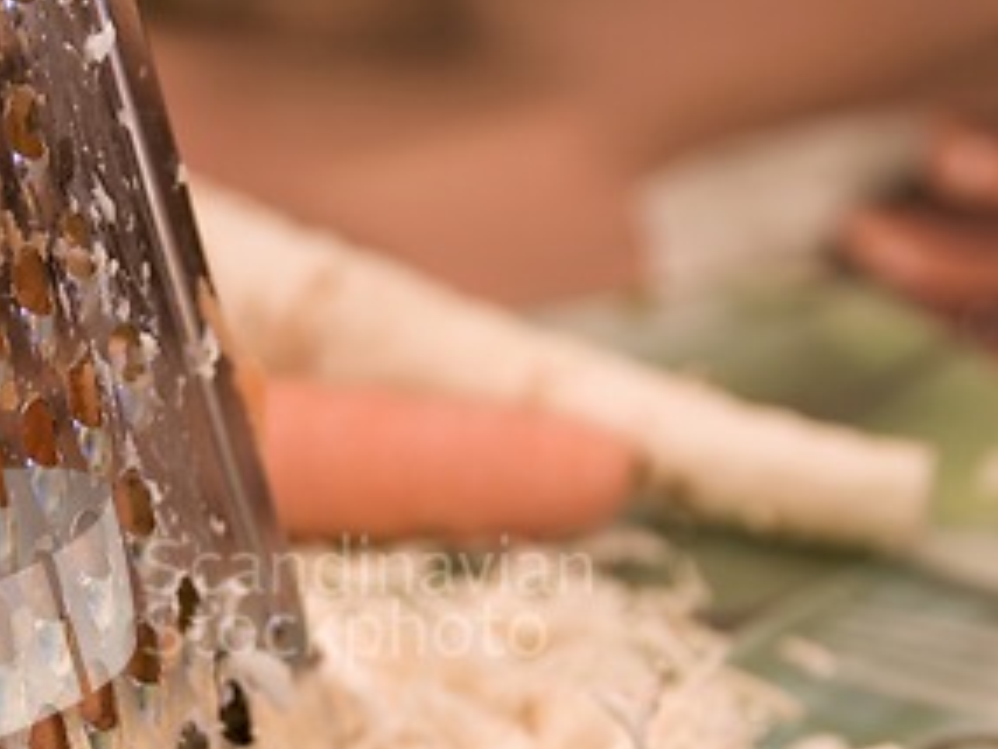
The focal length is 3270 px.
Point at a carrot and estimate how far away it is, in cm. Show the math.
Pixel: (435, 463)
Edge pixels: (264, 449), (632, 484)
Span in pixels = √((632 - 264)² + (484 - 449)²) = 370 px
Physical span ≈ 6.8 cm
Depth = focal length × physical span / span in pixels = 3270 × 6.8 / 370 = 60.1 cm
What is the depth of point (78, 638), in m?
0.42
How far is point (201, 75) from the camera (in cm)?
77.2
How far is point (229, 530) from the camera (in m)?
0.45
